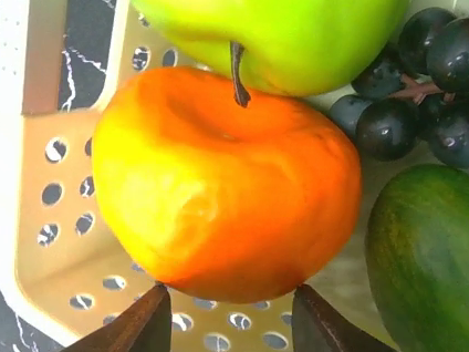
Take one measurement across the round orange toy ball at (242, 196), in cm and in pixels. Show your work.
True size ≈ 7.0 cm
Endpoints: (93, 150), (351, 231)
Size in the image = √((351 − 93)² + (231 − 150)²) = 270 px
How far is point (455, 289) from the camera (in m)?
0.122
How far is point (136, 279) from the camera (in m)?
0.171
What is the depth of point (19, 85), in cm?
12.6
